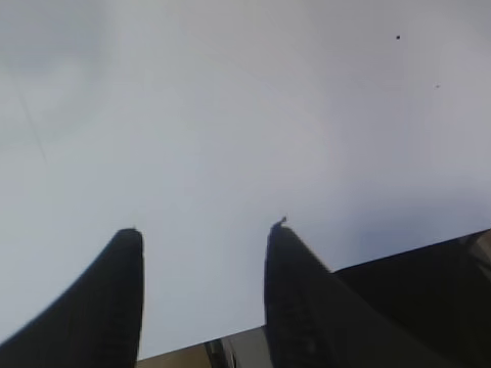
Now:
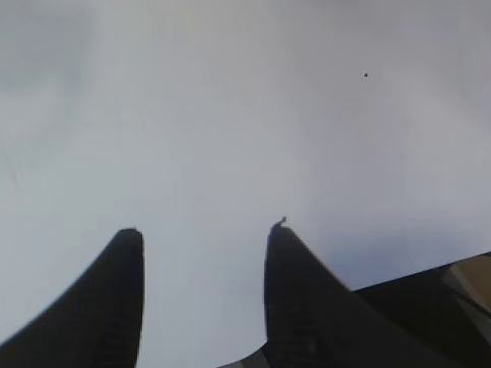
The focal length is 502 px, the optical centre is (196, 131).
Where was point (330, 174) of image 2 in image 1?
[354, 142]
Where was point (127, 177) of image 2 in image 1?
[147, 145]
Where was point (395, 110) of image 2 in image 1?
[422, 77]
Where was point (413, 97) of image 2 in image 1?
[442, 63]
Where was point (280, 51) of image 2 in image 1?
[304, 16]
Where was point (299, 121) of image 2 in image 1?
[322, 88]
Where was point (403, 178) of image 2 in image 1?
[429, 146]
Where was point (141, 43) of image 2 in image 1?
[161, 8]
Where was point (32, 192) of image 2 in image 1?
[53, 160]
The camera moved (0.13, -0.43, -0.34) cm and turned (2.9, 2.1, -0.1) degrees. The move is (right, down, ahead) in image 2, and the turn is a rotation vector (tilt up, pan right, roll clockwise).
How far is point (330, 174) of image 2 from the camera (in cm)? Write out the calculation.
Same point in image 1: (354, 142)
Lens distortion: small
Without the rotation = (354, 142) rotated by (-2.9, -2.1, 0.1) degrees = (334, 167)
Shift in y = 167 - 174 = -7 px, too small to triangulate
Estimated depth ≈ 32.3 cm
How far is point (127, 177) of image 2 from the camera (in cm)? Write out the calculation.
Same point in image 1: (147, 145)
Lens distortion: small
Without the rotation = (147, 145) rotated by (-2.9, -2.1, 0.1) degrees = (128, 171)
Shift in y = 171 - 177 = -6 px, too small to triangulate
Estimated depth ≈ 30.5 cm
